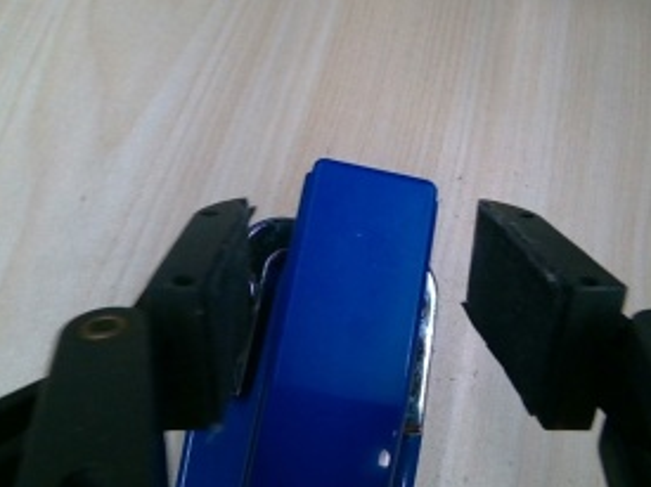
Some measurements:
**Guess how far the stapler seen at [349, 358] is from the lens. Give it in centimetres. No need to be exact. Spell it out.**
Nine centimetres

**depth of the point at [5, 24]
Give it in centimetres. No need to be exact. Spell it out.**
Sixteen centimetres

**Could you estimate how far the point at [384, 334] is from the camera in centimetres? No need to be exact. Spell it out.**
Nine centimetres

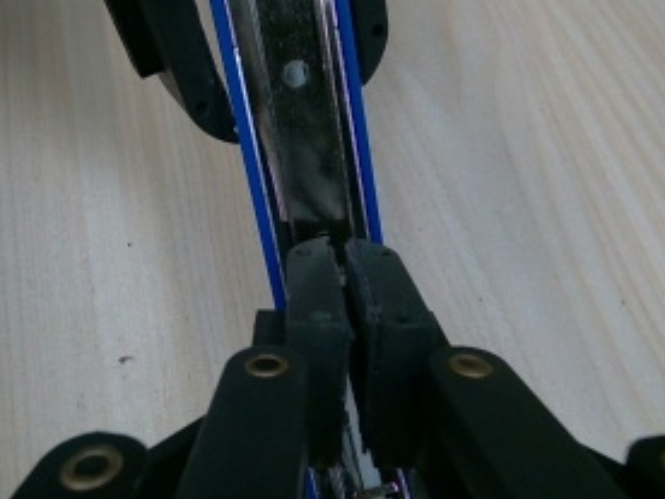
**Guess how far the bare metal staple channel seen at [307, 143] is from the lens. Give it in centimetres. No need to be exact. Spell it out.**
Nine centimetres

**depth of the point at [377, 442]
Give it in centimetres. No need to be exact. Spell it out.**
Eight centimetres

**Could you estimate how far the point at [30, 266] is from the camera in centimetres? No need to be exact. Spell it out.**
Sixteen centimetres

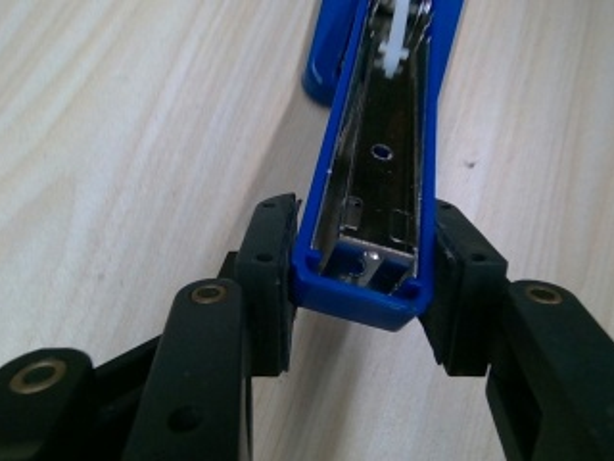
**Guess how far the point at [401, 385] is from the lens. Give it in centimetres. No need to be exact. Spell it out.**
Thirteen centimetres

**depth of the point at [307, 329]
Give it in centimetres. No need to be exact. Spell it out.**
Thirteen centimetres

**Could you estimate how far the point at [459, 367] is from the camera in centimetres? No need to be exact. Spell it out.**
Eight centimetres

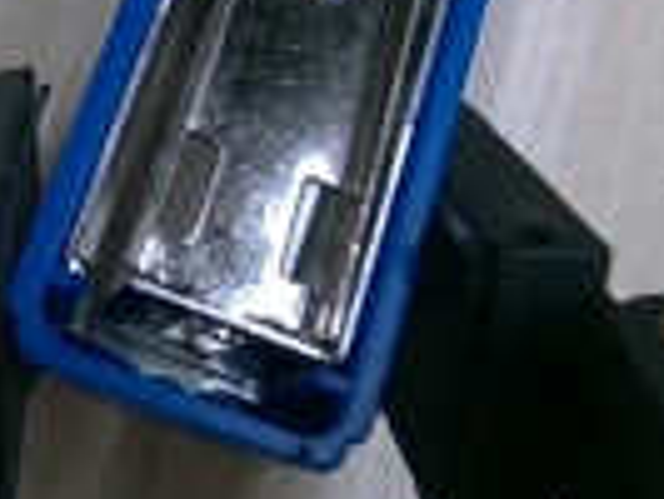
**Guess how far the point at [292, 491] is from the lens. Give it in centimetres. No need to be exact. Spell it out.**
Twelve centimetres

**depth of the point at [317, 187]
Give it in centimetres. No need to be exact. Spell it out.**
Eight centimetres

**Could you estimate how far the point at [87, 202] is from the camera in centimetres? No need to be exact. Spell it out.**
Eight centimetres

